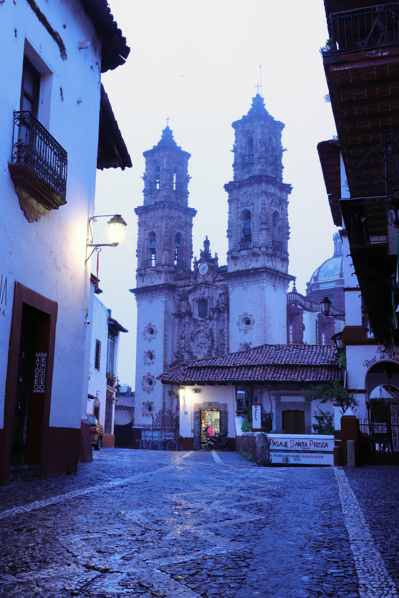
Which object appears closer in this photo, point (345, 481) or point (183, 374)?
point (345, 481)

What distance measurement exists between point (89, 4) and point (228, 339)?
36.5 meters

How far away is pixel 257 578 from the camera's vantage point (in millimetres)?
3406

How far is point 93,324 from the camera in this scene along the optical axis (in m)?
28.6

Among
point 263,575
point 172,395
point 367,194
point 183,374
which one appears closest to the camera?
point 263,575

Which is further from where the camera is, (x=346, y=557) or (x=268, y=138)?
(x=268, y=138)

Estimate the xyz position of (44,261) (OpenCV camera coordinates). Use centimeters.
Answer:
(-227, -56, 903)

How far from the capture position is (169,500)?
6.77m

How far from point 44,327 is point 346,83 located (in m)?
5.86

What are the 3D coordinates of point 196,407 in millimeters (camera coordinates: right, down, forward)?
(-143, 5496, 31344)

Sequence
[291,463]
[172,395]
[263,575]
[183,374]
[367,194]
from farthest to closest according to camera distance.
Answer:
[172,395]
[183,374]
[291,463]
[367,194]
[263,575]

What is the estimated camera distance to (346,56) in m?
9.12

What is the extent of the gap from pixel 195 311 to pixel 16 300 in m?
41.3

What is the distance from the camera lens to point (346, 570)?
358 cm

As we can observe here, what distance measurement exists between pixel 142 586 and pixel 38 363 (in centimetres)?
628

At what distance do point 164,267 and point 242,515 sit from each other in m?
44.7

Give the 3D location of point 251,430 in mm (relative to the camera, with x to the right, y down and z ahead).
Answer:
(2067, 5270, 24672)

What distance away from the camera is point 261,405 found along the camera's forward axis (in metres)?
27.2

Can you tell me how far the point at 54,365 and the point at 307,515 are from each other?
497 cm

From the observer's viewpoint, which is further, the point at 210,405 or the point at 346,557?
the point at 210,405

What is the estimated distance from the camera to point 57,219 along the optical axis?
9.57 m

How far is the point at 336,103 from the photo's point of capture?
968 cm

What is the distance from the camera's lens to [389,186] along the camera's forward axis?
395 inches
